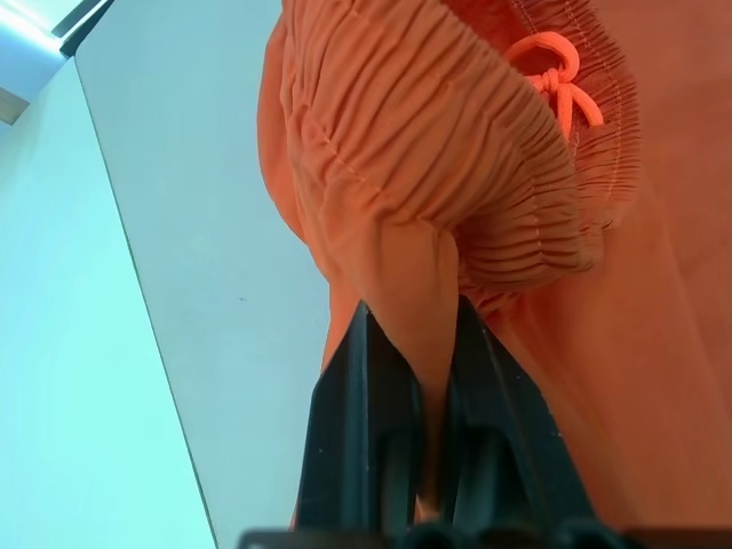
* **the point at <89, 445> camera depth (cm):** 35.9
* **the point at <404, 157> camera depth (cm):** 6.0
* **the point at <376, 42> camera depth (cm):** 6.0
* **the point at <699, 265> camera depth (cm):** 15.2
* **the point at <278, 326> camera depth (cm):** 29.4
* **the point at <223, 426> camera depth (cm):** 29.7
